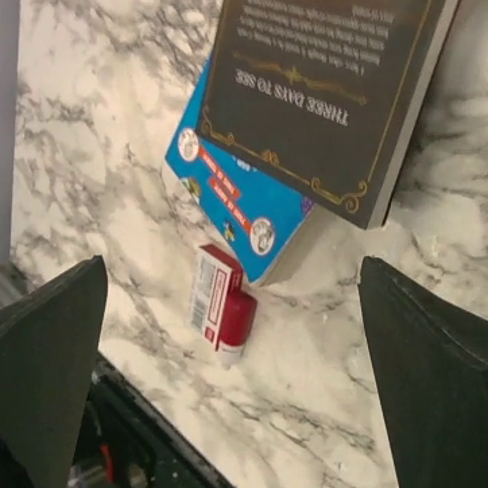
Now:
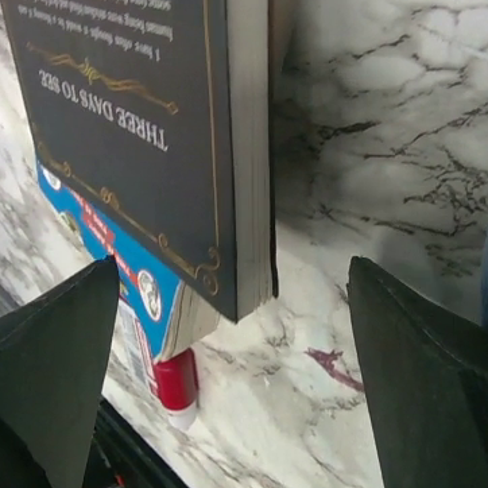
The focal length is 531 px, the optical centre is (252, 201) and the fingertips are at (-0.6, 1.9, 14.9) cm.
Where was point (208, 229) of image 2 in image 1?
[363, 171]
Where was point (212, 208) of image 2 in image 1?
[372, 157]
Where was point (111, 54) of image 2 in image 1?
[321, 67]
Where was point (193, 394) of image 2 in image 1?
[245, 338]
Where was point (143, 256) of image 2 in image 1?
[267, 206]
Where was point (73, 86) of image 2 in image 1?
[269, 83]
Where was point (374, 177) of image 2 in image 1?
[456, 164]
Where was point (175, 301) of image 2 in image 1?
[294, 235]
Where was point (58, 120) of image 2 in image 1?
[238, 106]
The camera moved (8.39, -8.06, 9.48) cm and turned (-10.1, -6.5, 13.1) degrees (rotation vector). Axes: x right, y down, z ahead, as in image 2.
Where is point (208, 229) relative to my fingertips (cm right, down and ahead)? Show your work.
In image 1: (363, 171)
Lens distortion: small
Without the rotation = (363, 171) rotated by (10.1, 6.5, -13.1) degrees = (410, 40)
Parallax in x = 410 − 208 = 202 px
Pixels from centre = 410 − 252 = 158 px
Depth = (focal length × move right − pixels from centre × move ahead) / parallax = (531 × 8.39 − 158 × 9.48) / 202 = (4455.09 − 1497.84) / 202 = 2957.25 / 202 = 14.6 cm
Right of the camera = (x − centre x) × depth / focal length = (208 − 252) × 14.6 / 531 = -1.2 cm
Down from the camera = (y − centre y) × depth / focal length = (229 − 201) × 14.6 / 531 = 0.8 cm
From the fingertips = (right, down, depth) − fingertips = (-1.2, 0.8, 14.6) − (-0.6, 1.9, 14.9) = (-0.6, -1.1, -0.3) cm
Is that point where the fingertips would close? maybe
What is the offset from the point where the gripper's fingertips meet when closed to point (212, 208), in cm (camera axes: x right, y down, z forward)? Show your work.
In image 1: (372, 157)
Lens distortion: small
Without the rotation = (372, 157) rotated by (10.1, 6.5, -13.1) degrees = (417, 22)
Parallax in x = 417 − 212 = 205 px
Pixels from centre = 417 − 252 = 165 px
Depth = (focal length × move right − pixels from centre × move ahead) / parallax = (531 × 8.39 − 165 × 9.48) / 205 = (4455.09 − 1564.2) / 205 = 2890.89 / 205 = 14.1 cm
Right of the camera = (x − centre x) × depth / focal length = (212 − 252) × 14.1 / 531 = -1.1 cm
Down from the camera = (y − centre y) × depth / focal length = (208 − 201) × 14.1 / 531 = 0.2 cm
From the fingertips = (right, down, depth) − fingertips = (-1.1, 0.2, 14.1) − (-0.6, 1.9, 14.9) = (-0.5, -1.7, -0.8) cm
Is that point where the fingertips would close? maybe
